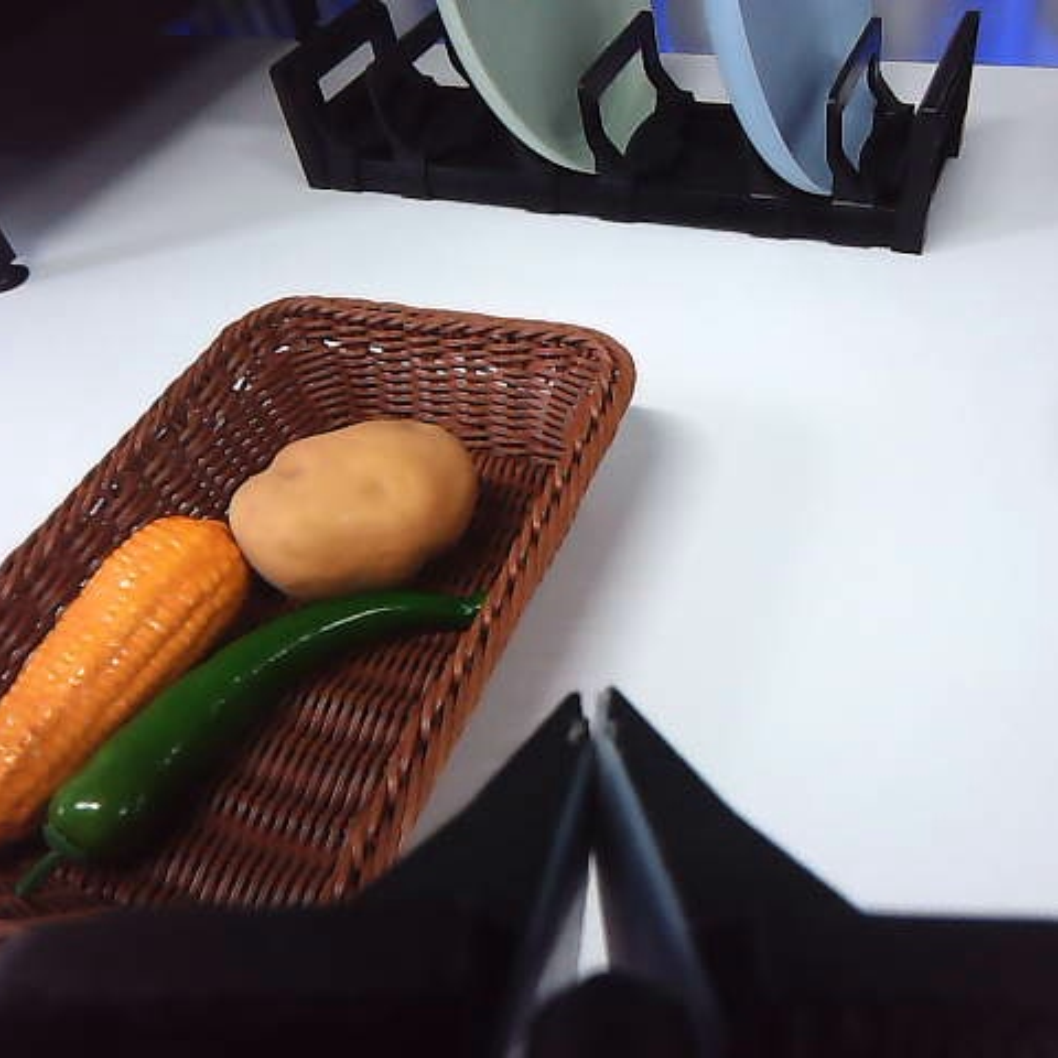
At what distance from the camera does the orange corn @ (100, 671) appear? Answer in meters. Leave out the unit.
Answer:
0.334
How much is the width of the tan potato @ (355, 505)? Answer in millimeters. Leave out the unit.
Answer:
61
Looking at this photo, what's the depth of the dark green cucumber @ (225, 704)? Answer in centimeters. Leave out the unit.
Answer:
33.5
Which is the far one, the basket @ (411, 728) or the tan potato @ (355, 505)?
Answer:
tan potato
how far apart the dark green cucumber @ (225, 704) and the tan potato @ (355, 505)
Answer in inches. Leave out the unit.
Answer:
3.2
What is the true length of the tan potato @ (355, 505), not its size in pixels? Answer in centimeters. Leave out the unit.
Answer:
9.2
